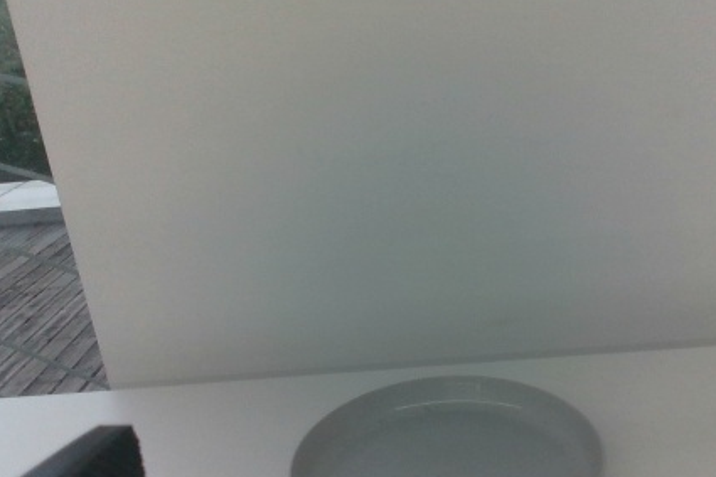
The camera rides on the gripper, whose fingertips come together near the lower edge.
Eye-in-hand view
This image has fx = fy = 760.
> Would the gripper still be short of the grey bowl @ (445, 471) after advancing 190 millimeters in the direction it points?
yes
